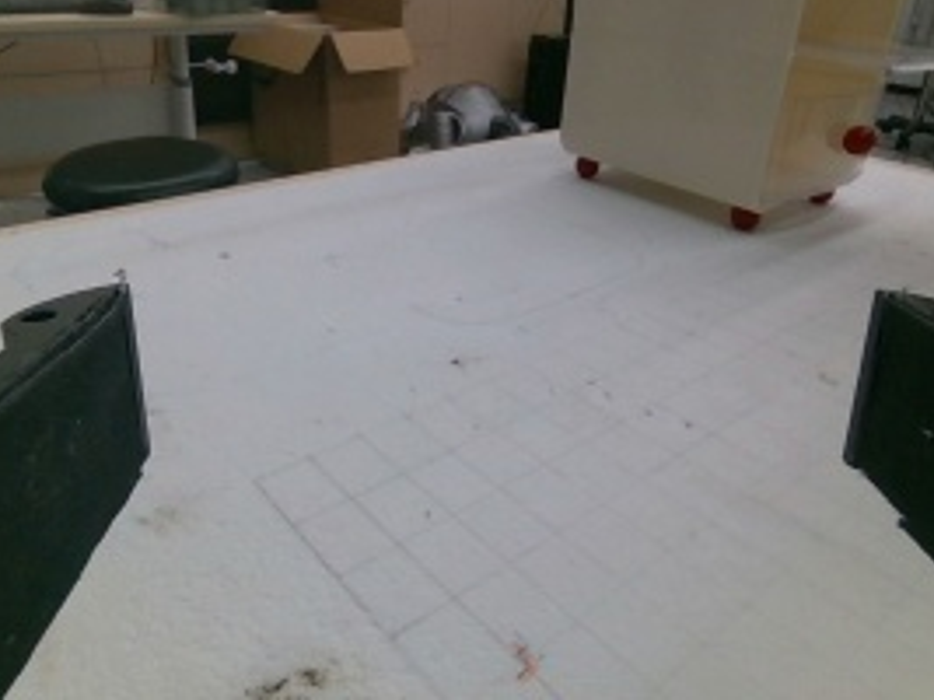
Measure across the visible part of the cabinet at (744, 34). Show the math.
Real span ~ 18.4 cm
Edge pixels: (576, 16), (889, 51)
Span in the image = sqrt((889 - 576)**2 + (51 - 16)**2) = 315 px
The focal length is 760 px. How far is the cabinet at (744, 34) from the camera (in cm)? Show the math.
Depth = focal length * real span / span in the image = 760 * 18.4 / 315 = 44.4 cm
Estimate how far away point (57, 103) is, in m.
1.875
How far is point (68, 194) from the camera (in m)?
0.982
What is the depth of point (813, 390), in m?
0.296
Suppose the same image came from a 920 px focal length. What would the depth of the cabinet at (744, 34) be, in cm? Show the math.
Depth = focal length * real span / span in the image = 920 * 18.4 / 315 = 53.7 cm
